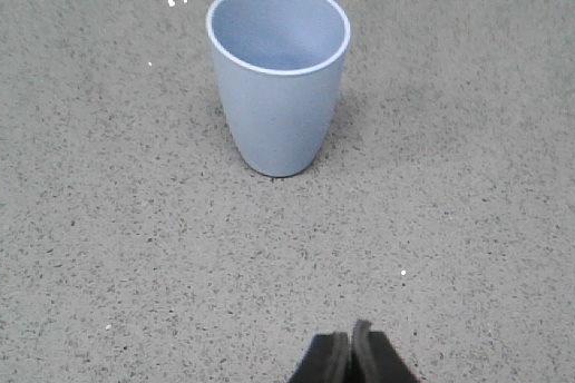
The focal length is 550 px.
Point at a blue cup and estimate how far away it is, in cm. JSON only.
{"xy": [279, 49], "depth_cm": 35.5}
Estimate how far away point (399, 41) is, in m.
0.47
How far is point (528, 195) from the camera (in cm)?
39.7
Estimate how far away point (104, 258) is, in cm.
33.3
